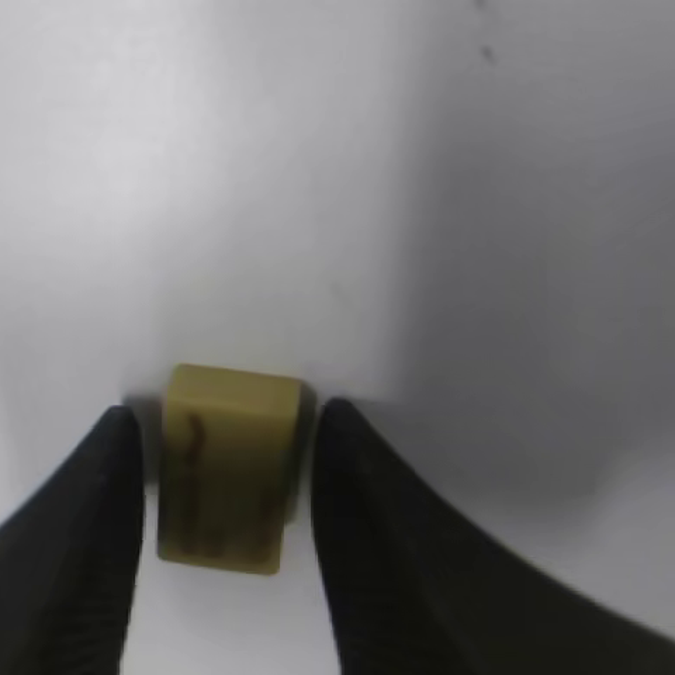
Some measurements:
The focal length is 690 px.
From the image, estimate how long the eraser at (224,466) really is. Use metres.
I'd guess 0.032 m.
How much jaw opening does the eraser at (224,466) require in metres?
Something like 0.020 m.
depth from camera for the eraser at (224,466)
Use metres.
Looks like 0.105 m.
